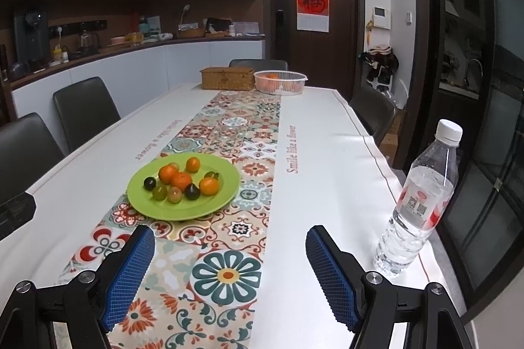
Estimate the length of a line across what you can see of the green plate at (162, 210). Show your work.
Physical span ≈ 21.7 cm
Opposite edges: (127, 195), (239, 177)
Span in the image = √((239 - 127)² + (195 - 177)²) = 113 px
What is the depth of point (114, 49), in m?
1.486
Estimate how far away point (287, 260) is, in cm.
31.6
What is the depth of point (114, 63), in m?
1.386
